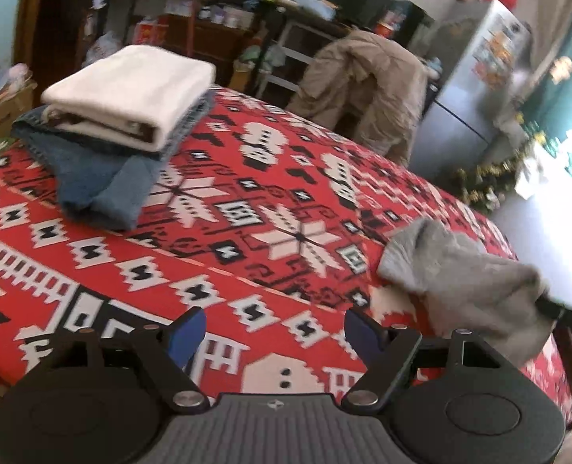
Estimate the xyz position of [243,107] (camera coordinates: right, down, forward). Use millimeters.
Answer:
(-72, -220, 485)

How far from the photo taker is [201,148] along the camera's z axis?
0.34 metres

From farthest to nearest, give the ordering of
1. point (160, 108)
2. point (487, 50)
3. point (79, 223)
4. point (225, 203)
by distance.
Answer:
point (487, 50) > point (225, 203) > point (160, 108) > point (79, 223)

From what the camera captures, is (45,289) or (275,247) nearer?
(45,289)

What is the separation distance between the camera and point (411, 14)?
150.0cm

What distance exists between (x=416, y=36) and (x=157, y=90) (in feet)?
6.95

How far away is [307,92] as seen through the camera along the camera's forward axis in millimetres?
1125

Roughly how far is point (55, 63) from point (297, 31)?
5.604 ft

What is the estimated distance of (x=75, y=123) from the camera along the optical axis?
224 mm

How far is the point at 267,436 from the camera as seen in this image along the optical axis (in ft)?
0.16

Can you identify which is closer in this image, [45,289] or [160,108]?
[45,289]

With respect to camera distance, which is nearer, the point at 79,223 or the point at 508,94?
the point at 79,223

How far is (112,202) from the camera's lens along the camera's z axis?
7.50 inches

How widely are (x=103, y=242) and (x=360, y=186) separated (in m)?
0.37

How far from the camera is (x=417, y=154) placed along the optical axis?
1.65 m

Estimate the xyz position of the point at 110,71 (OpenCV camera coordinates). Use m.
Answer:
(-0.194, -0.183, 0.254)

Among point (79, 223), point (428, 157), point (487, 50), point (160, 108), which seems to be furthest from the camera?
point (428, 157)

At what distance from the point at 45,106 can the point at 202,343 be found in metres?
0.30

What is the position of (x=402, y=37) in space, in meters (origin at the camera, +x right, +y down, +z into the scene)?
(0.826, -1.372, 1.628)

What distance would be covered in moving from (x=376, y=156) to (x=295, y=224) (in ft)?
1.20

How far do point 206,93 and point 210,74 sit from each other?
31 mm

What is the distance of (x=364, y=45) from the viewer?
3.110 feet

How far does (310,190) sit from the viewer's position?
37.1cm
